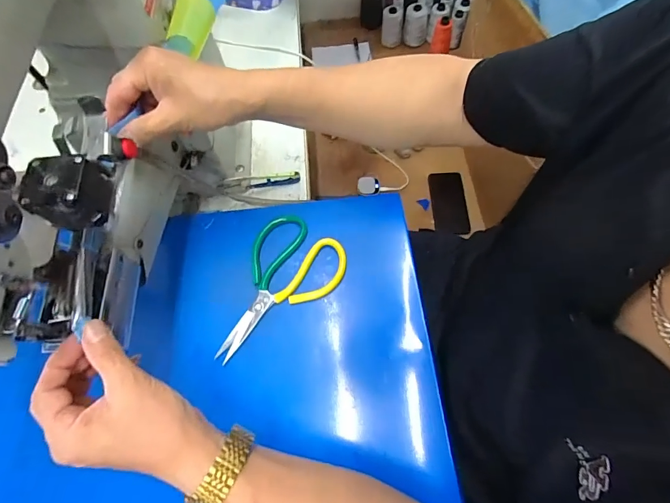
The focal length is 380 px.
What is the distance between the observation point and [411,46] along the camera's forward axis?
1.16 m

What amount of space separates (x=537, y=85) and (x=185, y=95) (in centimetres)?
29.2

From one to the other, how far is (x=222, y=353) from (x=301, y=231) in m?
0.18

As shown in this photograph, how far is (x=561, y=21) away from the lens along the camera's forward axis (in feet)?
2.28

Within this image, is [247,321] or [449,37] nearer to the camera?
[247,321]

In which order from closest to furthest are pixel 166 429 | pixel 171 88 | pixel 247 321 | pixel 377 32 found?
1. pixel 166 429
2. pixel 171 88
3. pixel 247 321
4. pixel 377 32

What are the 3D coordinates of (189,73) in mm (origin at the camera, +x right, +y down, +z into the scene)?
(-126, -154, 320)

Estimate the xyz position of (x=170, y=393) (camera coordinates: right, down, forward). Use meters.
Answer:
(-0.125, 0.106, 0.298)

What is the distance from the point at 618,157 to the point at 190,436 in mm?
351

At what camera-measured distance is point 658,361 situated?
0.655ft

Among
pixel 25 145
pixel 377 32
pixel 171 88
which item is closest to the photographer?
pixel 171 88

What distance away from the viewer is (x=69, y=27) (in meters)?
0.34

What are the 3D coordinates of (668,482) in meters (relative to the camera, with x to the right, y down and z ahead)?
(0.154, 0.106, 0.185)

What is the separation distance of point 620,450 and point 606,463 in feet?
0.07

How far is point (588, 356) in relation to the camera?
0.802 ft

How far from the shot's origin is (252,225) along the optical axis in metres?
0.51

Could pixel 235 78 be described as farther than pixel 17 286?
Yes

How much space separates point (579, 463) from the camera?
24.4 centimetres

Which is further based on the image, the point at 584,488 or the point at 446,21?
the point at 446,21

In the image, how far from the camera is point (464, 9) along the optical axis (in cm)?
107.5

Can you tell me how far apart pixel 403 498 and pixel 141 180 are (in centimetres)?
38.0

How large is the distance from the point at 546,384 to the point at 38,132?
2.655 ft

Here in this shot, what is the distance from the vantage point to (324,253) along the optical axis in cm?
49.8
